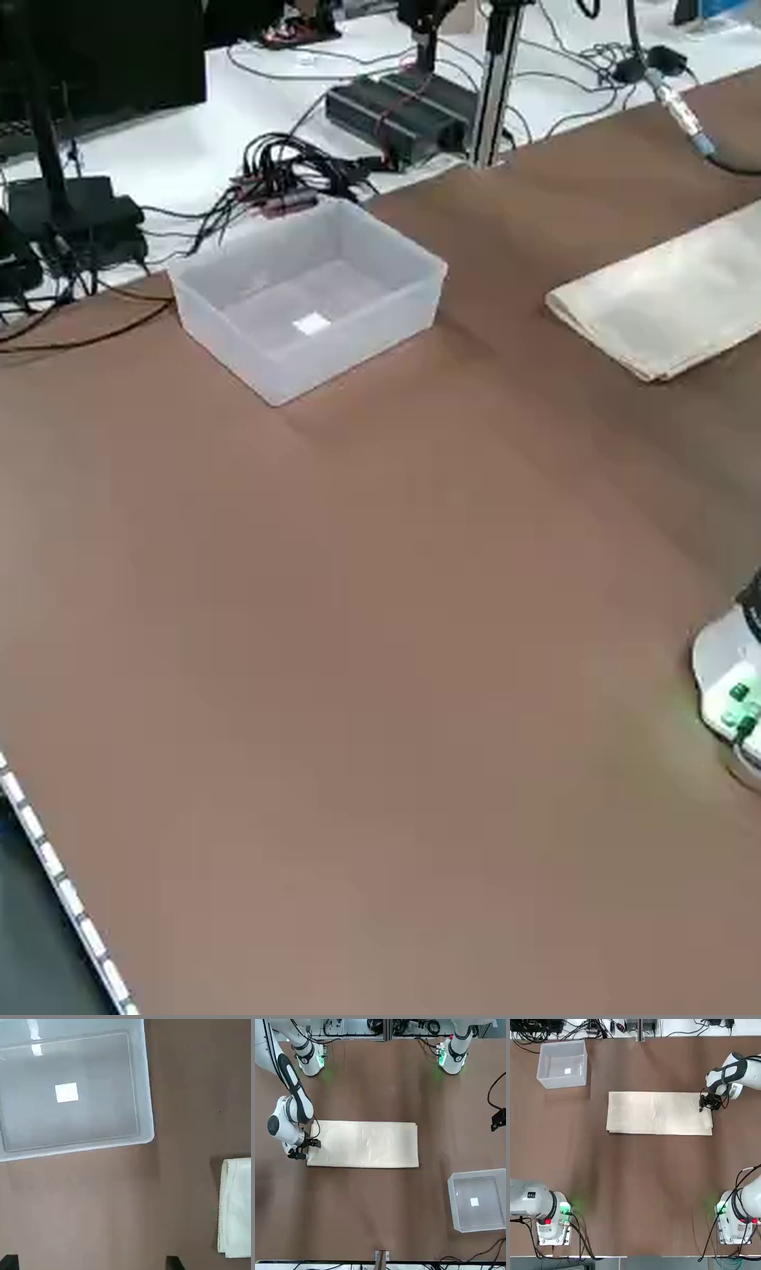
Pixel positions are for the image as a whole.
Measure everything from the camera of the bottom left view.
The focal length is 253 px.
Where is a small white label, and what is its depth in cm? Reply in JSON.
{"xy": [67, 1092], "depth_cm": 53.4}
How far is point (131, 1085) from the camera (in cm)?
53.2
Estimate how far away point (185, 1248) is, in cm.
58.1
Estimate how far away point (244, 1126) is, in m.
0.541
